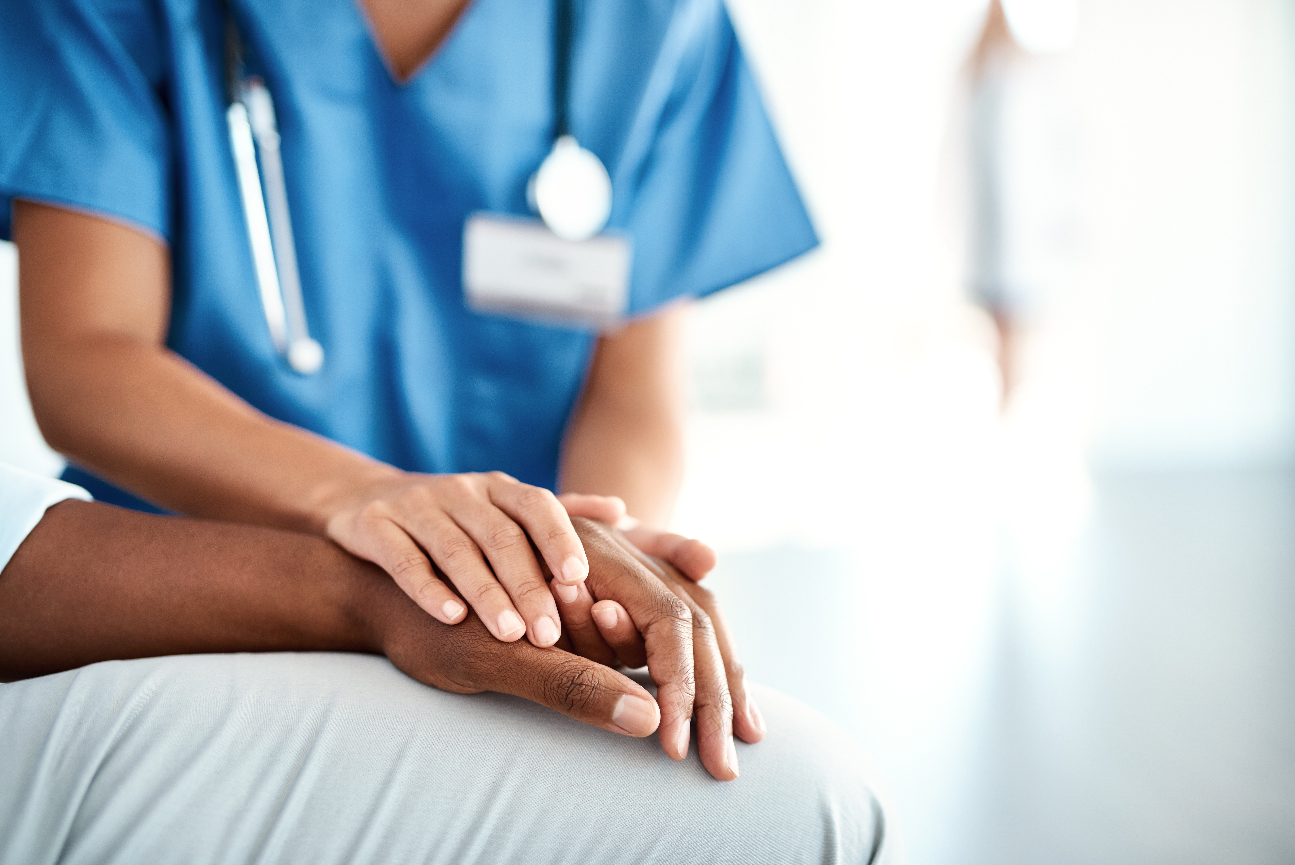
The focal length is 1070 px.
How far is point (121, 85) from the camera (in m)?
0.412
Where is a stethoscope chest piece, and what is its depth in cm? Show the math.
Position in the image: (571, 191)
Edges: (562, 135), (580, 239)
Apparent size = √((580 − 562)² + (239 − 135)²) = 106 px
Physical size ≈ 4.7 cm
Depth = focal length × physical size ÷ apparent size = 1070 × 4.7 ÷ 106 = 47.4 cm
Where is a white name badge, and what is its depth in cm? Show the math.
Position in the image: (544, 273)
Edges: (464, 254), (628, 291)
Apparent size = √((628 − 464)² + (291 − 254)²) = 168 px
Physical size ≈ 7.6 cm
Depth = focal length × physical size ÷ apparent size = 1070 × 7.6 ÷ 168 = 48.4 cm
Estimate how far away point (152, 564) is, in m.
0.309
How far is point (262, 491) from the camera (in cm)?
35.8
